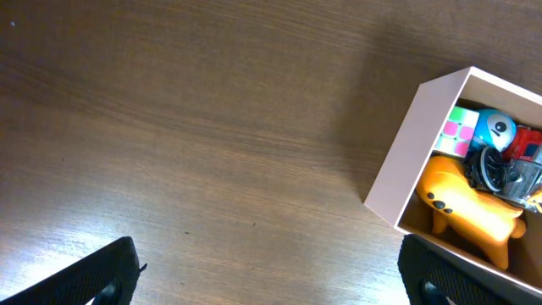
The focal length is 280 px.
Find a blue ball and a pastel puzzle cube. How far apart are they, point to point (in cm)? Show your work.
Blue ball: at (495, 125), depth ≈ 32.6 cm
Pastel puzzle cube: at (458, 130), depth ≈ 32.9 cm
Gap in the image plane ≈ 4.4 cm
Depth gap = 32.9 - 32.6 = 0.3 cm
Straight-line distance = √(gap in the image plane² + depth gap²) = √(4.4² + 0.3²) = 4.4 cm
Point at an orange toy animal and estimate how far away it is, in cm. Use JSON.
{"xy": [480, 216], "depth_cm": 32.2}
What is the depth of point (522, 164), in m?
0.318
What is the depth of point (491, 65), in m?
0.379
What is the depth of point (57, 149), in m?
0.399
